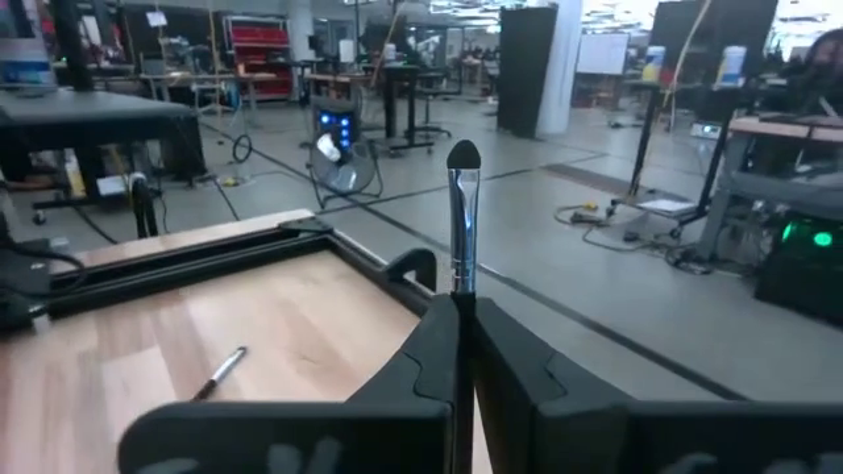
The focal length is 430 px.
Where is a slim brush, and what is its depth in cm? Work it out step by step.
Position in the image: (461, 217)
Edges: (463, 140), (463, 294)
Size in the image = 294 − 140 = 154 px
Physical size ≈ 3.7 cm
Distance = focal length × physical size ÷ size in the image = 430 × 3.7 ÷ 154 = 10.3 cm
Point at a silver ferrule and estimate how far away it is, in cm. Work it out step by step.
Position in the image: (461, 282)
Edges: (463, 170), (463, 292)
Size in the image = 292 − 170 = 122 px
Physical size ≈ 2.9 cm
Distance = focal length × physical size ÷ size in the image = 430 × 2.9 ÷ 122 = 10.2 cm
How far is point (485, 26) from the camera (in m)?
5.283
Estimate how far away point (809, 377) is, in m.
1.645
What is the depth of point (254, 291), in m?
0.485
